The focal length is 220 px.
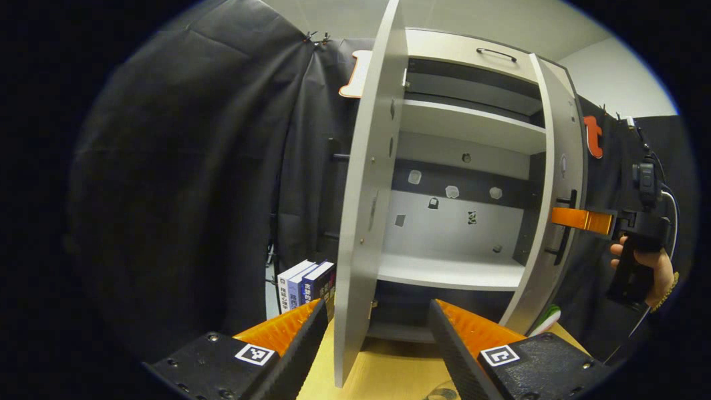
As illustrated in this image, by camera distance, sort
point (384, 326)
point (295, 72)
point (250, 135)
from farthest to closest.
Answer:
point (295, 72)
point (250, 135)
point (384, 326)

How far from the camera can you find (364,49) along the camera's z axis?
729 millimetres

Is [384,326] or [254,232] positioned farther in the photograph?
[254,232]

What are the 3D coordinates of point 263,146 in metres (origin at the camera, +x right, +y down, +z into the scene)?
(-0.302, -0.198, 0.631)

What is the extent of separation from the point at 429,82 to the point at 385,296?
772 mm

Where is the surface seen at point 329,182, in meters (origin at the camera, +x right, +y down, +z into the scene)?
(-0.094, -0.070, 0.748)

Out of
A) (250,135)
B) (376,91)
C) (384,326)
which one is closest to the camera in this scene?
(376,91)

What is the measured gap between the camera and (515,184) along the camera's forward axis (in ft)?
1.85

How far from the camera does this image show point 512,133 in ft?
1.40

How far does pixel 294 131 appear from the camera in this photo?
28.60 inches

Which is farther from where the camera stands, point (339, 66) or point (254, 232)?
point (339, 66)

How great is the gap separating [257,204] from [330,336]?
52.7cm

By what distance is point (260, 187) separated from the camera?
0.65m

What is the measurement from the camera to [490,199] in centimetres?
59.3

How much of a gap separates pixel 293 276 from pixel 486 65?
79.3cm

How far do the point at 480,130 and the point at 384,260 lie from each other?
0.47 metres

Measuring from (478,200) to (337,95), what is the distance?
0.68 meters

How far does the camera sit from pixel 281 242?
74.4 centimetres

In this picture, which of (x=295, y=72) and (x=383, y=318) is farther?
(x=295, y=72)

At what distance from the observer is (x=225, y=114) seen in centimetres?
47.0

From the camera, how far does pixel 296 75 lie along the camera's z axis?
687mm

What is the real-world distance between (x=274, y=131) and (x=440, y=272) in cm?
69.4

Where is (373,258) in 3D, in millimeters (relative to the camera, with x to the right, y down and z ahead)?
(27, 106, 327)
